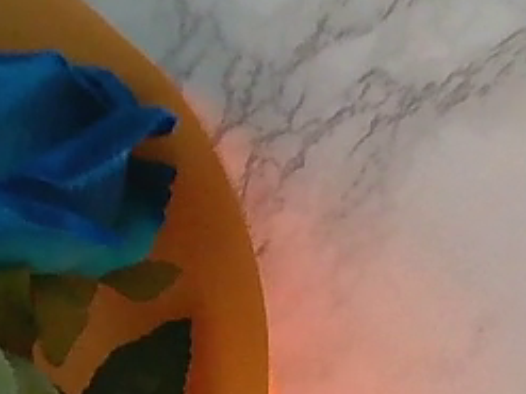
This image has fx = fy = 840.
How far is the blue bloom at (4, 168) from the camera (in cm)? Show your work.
Actual size ≈ 4.1 cm
Endpoints: (0, 265), (10, 52)
Size in pixels = √((10 - 0)² + (265 - 52)²) = 213 px
Depth = focal length · actual size / size in pixels = 840 · 4.1 / 213 = 16.2 cm
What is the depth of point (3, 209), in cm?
14.8
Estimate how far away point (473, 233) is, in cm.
18.6
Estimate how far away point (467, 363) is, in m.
0.199
